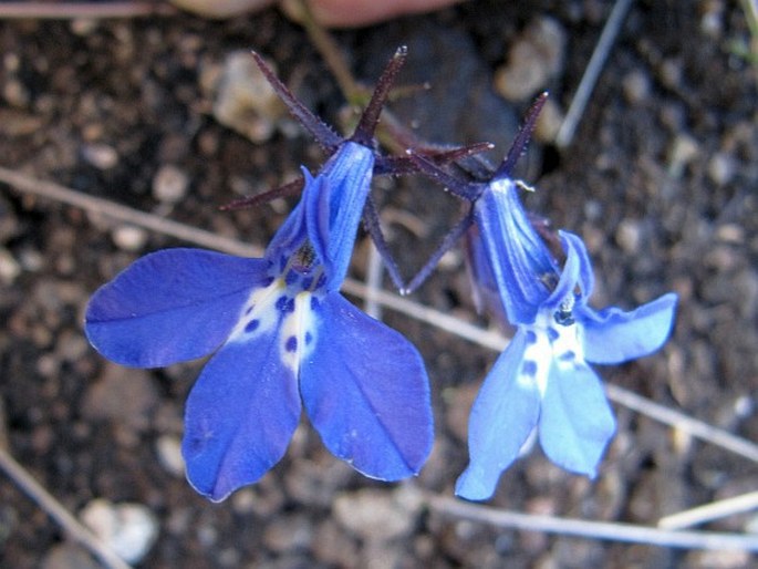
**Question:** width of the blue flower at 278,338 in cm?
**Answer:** 2

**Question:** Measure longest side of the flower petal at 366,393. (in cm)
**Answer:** 1

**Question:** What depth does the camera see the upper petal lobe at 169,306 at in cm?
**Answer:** 8

